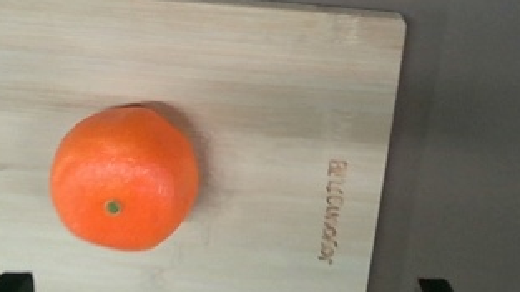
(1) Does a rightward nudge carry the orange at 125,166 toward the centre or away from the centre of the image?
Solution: toward the centre
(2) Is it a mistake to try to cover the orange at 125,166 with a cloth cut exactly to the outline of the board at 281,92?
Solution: no
